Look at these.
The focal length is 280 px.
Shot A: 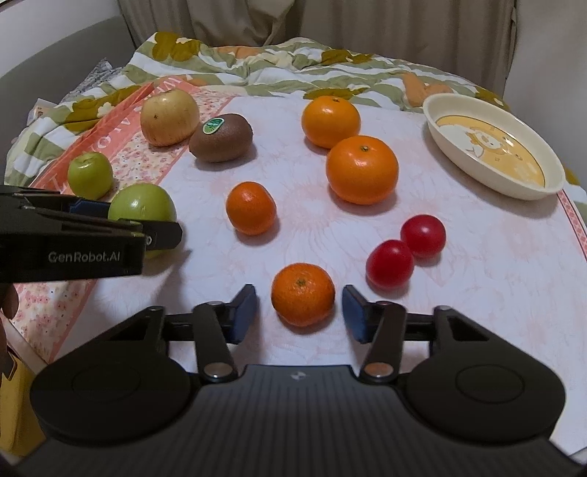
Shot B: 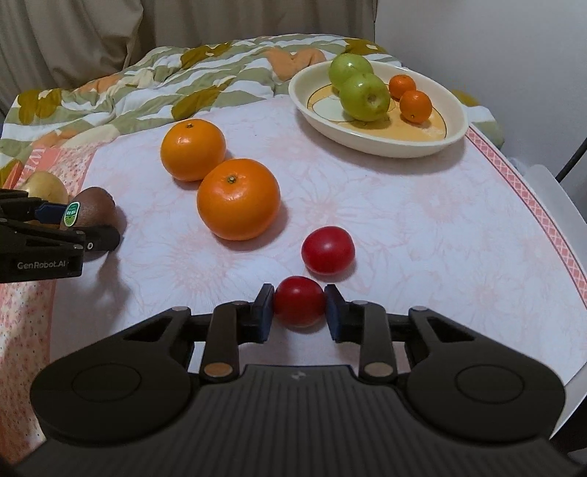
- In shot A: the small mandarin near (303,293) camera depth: 5.6 in
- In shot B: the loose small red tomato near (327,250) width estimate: 1.3 in
